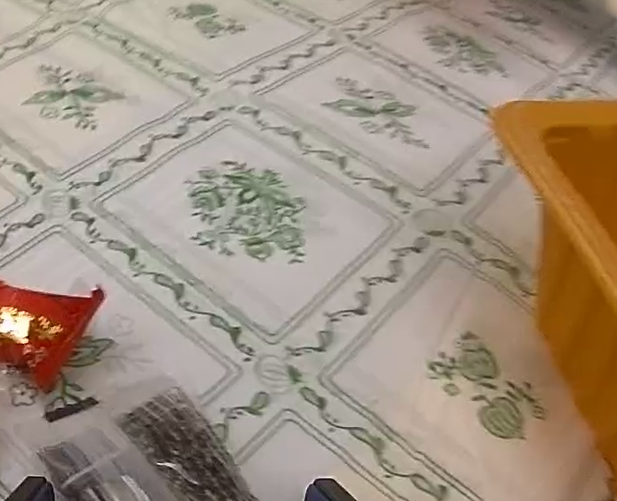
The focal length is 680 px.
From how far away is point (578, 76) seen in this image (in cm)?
36.2

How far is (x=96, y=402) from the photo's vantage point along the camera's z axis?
178 mm

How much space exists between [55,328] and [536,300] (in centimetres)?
15.6

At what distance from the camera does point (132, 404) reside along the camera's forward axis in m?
0.166

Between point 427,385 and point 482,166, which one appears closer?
point 427,385

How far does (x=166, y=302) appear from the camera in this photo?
208mm

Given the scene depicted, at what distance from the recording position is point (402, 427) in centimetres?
19.1

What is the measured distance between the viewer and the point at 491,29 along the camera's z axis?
37.9 cm

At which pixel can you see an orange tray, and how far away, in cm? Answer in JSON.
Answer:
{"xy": [606, 279], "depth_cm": 15.2}

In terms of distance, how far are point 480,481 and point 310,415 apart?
5.2cm

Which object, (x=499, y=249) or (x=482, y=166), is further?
(x=482, y=166)

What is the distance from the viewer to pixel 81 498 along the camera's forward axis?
0.140m

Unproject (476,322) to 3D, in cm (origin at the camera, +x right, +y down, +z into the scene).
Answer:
(5.6, 2.2, 22.2)

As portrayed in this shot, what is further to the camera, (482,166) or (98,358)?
(482,166)

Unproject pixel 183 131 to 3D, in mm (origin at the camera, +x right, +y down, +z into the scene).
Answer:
(-47, -47, 265)

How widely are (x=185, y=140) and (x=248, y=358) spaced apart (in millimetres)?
101

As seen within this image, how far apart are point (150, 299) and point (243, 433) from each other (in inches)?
2.09

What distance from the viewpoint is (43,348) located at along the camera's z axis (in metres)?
0.171
